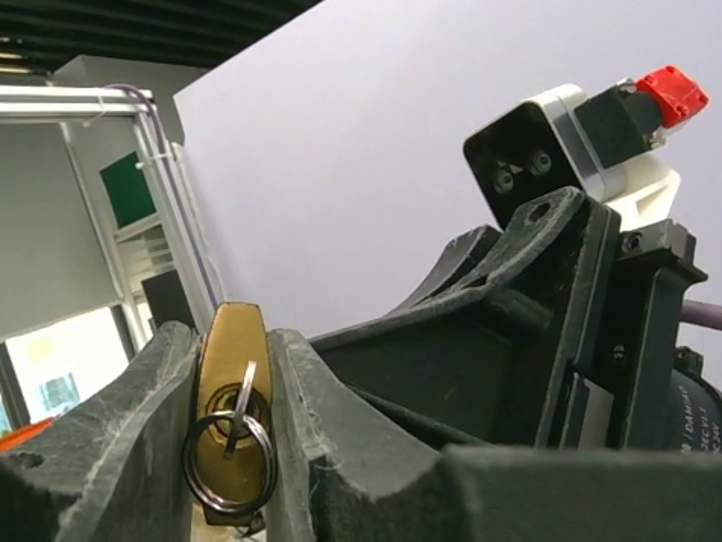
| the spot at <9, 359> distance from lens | 100.1 inches |
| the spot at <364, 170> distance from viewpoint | 27.3 inches |
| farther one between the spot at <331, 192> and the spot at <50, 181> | The spot at <50, 181> |
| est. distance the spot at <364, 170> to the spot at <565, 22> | 8.9 inches |
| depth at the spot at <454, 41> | 24.9 inches |
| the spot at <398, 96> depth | 26.1 inches |
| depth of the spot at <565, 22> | 23.3 inches |
